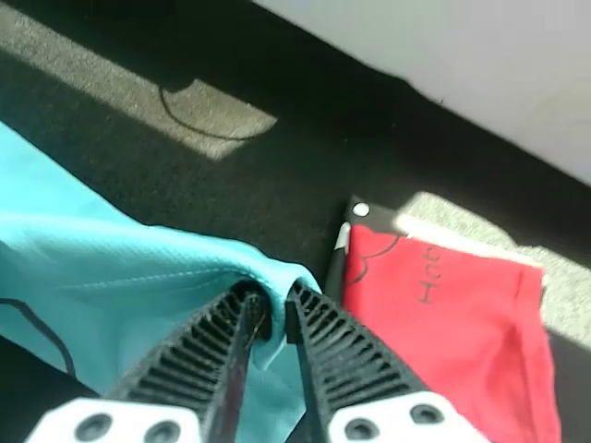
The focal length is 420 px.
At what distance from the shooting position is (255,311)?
11.7cm

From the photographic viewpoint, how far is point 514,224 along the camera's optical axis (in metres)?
0.414

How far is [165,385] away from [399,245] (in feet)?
0.824

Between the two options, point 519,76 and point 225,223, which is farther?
point 519,76

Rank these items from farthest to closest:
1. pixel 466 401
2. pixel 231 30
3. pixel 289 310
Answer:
1. pixel 231 30
2. pixel 466 401
3. pixel 289 310

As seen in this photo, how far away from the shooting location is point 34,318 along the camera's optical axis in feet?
0.622

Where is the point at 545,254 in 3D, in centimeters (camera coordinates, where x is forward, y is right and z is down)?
(41.7, 23.9, 3.2)

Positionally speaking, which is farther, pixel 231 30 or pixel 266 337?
pixel 231 30

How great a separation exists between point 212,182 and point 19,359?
0.541 feet

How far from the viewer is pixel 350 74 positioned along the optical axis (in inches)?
15.87

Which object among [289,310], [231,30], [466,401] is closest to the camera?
[289,310]

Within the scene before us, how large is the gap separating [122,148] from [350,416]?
283 millimetres

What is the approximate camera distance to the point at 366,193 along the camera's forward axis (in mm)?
364

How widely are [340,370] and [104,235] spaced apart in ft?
0.317

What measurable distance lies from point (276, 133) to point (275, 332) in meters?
0.250

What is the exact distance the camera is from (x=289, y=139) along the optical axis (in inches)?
13.97

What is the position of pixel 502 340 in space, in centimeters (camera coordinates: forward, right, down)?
(30.9, 14.5, 8.7)

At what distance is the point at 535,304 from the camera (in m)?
0.329

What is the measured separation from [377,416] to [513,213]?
398mm

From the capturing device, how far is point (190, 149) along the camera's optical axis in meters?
0.321

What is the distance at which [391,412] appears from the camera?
7.6 cm

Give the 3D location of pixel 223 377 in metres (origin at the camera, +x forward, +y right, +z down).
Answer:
(0.088, -0.017, 0.033)

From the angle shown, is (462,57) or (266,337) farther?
(462,57)
